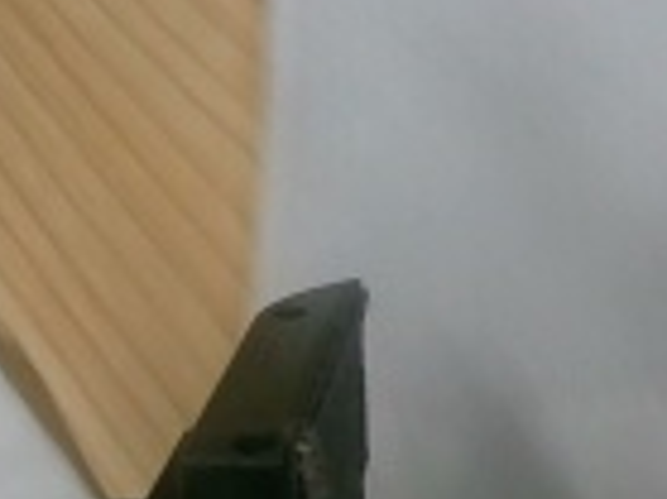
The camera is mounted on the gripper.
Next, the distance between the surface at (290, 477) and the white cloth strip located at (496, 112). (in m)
0.097 meters
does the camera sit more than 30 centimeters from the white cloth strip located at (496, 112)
no
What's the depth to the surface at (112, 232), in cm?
15.3 centimeters
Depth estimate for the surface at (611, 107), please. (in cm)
15.7 centimeters
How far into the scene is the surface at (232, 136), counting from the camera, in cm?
15.9 centimeters
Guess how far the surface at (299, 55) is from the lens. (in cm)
16.3 centimeters
